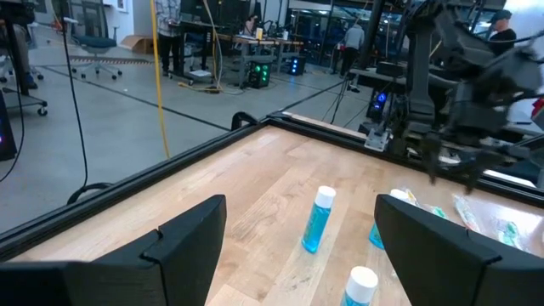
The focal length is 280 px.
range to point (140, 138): 8.1 feet
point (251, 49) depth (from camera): 16.3 feet
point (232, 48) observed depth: 16.0 feet
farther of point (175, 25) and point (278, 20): point (278, 20)
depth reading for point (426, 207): 1.7 feet
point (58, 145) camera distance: 7.0 feet
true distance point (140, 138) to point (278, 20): 12.0 feet
